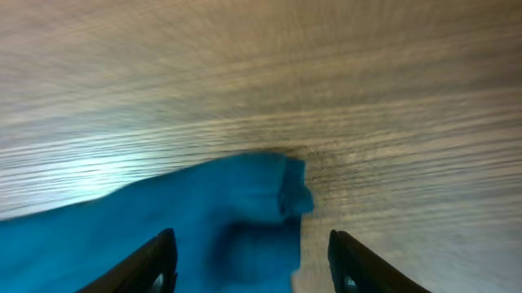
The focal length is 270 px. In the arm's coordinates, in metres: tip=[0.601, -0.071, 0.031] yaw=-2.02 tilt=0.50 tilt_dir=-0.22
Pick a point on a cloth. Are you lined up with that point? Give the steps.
Cloth: at (232, 202)
Where the gripper would land: (266, 222)
Offset right in the picture ≈ -0.016 m
Offset up in the picture ≈ 0.009 m
Picture right, in the arm's axes = (cos(yaw), sin(yaw)) = (cos(-2.02), sin(-2.02)) = (-0.434, -0.901)
Picture up, in the arm's axes = (-sin(yaw), cos(yaw)) = (0.901, -0.434)
Move = offset right × picture right + offset up × picture up = -0.016 × (-0.434, -0.901) + 0.009 × (0.901, -0.434) = (0.015, 0.011) m
Target = tip + move = (0.601, -0.071) + (0.015, 0.011) = (0.616, -0.060) m
Length of the move = √(0.015² + 0.011²) = 0.019 m
Lined up (within 0.02 m)? 0.019 < 0.02, so yes
